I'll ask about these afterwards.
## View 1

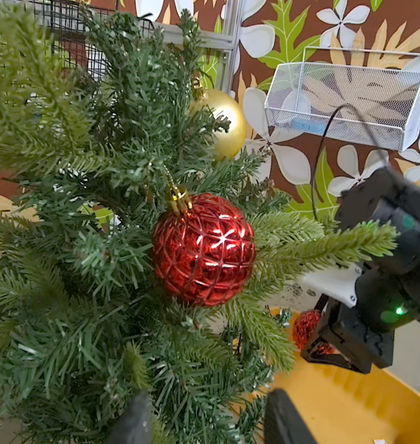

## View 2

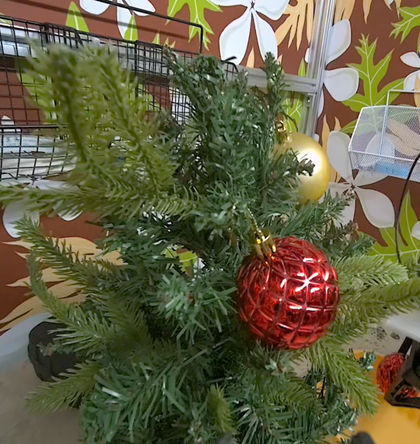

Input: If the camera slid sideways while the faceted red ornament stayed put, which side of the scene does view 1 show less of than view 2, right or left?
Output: left
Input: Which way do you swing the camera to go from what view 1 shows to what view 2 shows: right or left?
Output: left
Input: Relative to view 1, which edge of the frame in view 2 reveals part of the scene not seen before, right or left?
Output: left
